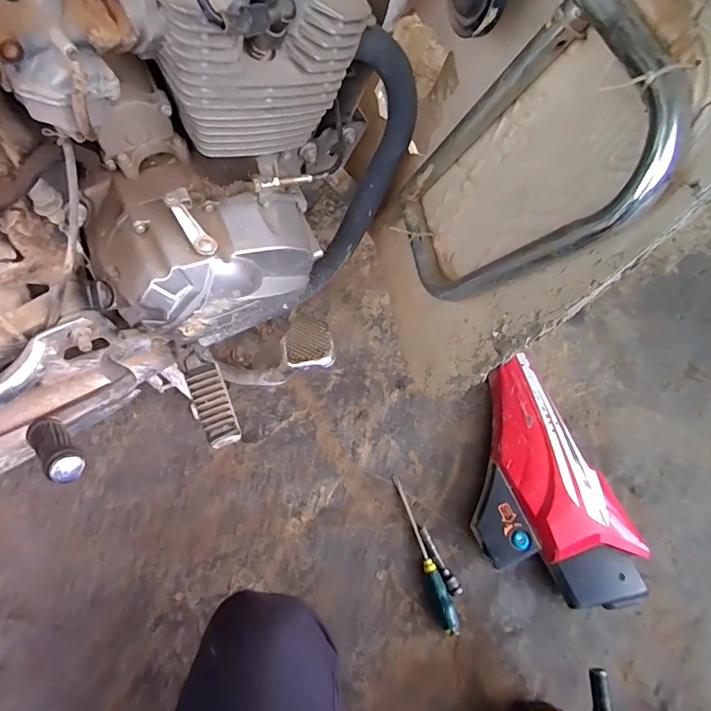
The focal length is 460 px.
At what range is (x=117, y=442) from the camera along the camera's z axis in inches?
32.22

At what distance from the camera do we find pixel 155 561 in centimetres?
75.8

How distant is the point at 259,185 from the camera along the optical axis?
1.448ft

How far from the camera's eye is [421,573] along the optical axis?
76.4 centimetres

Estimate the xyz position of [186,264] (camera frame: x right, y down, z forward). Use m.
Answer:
(-0.152, -0.082, 0.417)

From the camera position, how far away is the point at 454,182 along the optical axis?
0.53 meters

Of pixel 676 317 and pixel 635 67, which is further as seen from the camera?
pixel 676 317

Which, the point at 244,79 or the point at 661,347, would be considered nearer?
the point at 244,79

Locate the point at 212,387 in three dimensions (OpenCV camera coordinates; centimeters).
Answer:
(-15.8, 3.5, 51.0)

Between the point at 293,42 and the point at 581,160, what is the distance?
0.848ft

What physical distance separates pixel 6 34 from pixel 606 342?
965 millimetres

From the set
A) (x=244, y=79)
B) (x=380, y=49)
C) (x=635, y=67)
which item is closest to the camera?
(x=635, y=67)

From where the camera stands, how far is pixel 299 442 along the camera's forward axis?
32.62 inches

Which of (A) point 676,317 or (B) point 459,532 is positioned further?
(A) point 676,317

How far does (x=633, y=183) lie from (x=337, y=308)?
25.41 inches

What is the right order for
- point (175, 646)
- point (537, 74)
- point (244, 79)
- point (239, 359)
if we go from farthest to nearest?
point (239, 359)
point (175, 646)
point (537, 74)
point (244, 79)

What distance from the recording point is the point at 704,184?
0.29m

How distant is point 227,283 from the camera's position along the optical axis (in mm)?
445

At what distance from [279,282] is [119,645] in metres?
0.63

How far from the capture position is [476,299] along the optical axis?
49.9 cm

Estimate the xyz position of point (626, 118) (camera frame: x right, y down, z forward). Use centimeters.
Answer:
(19.8, -17.3, 33.7)

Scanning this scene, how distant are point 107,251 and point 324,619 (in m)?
0.63

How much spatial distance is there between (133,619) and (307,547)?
0.29m
